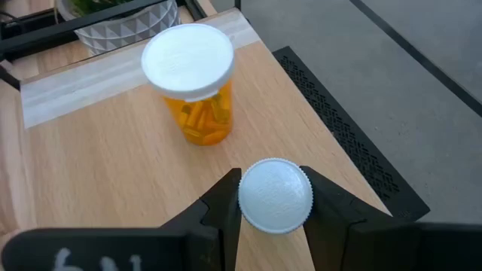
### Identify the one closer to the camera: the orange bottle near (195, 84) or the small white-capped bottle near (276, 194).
the small white-capped bottle

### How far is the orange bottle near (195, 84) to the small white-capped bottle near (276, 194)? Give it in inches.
2.4 inches

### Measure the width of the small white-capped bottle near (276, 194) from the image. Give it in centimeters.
2.6 centimeters

